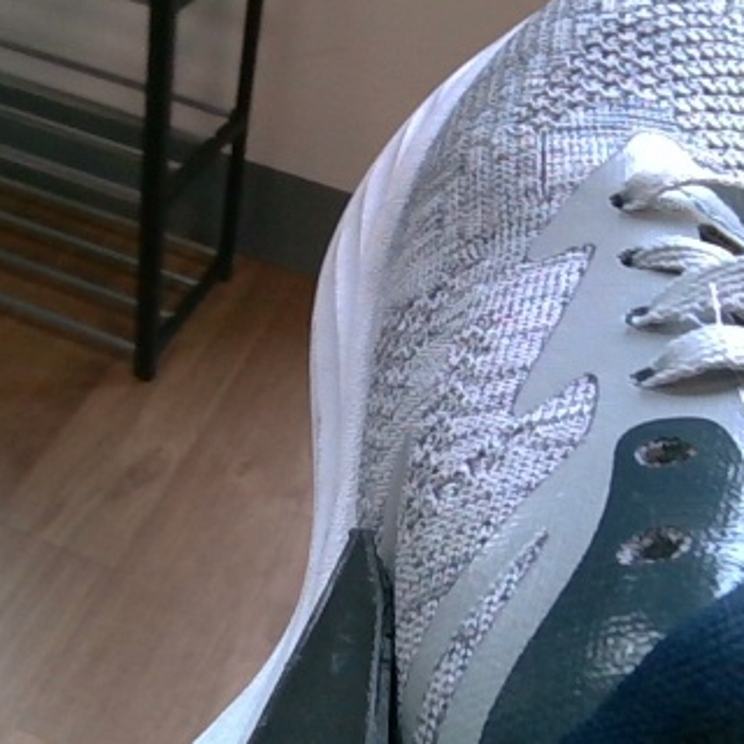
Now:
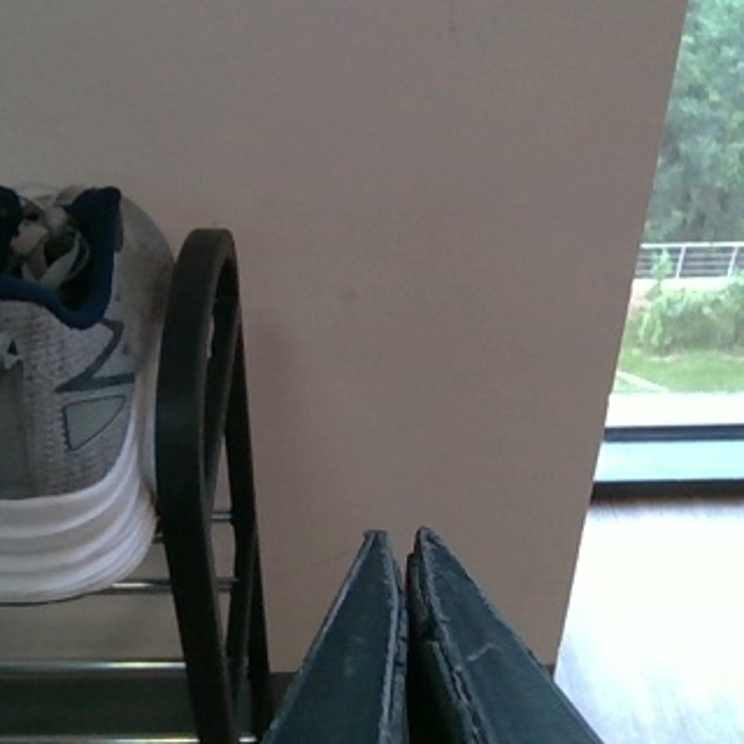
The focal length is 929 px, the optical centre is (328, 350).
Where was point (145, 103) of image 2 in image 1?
hidden
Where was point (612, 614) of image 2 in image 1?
hidden
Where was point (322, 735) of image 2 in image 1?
on the gripper
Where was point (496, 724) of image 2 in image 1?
on the gripper
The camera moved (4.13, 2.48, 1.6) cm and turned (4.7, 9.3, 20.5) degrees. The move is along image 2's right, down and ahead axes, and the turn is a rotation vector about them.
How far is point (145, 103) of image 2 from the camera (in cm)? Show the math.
Same point in image 1: hidden, so can't triangulate
Depth by eye ≈ 45.5 cm
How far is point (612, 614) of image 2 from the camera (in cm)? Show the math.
Same point in image 1: hidden, so can't triangulate
Depth by eye ≈ 101.9 cm
